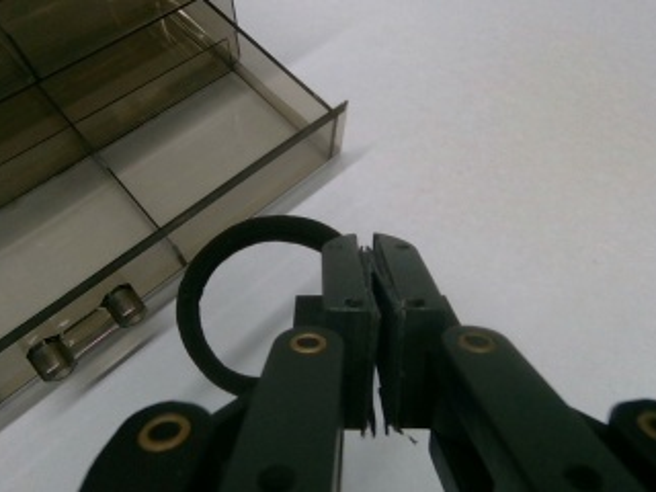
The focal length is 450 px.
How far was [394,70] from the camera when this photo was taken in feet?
0.697

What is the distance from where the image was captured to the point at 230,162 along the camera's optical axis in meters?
0.181

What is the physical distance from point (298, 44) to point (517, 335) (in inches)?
6.51

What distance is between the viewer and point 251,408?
0.181 ft

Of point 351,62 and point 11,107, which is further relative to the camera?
point 351,62

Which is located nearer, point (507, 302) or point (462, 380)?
point (462, 380)

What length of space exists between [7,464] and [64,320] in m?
0.049

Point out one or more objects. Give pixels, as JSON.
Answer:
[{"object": "black ring", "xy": [214, 308]}]

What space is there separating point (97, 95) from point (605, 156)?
0.718ft

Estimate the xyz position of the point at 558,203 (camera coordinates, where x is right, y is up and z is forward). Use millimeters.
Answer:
(95, 17, 184)

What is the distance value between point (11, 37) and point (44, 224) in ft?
0.213

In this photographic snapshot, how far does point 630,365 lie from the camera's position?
6.12 inches

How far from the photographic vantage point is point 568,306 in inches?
6.47

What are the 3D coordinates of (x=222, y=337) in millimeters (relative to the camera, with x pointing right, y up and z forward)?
(-36, -31, 153)

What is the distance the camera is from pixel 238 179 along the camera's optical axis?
5.70 inches

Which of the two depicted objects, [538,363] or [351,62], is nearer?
[538,363]

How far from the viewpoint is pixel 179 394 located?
0.472 ft

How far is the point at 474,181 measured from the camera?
187mm
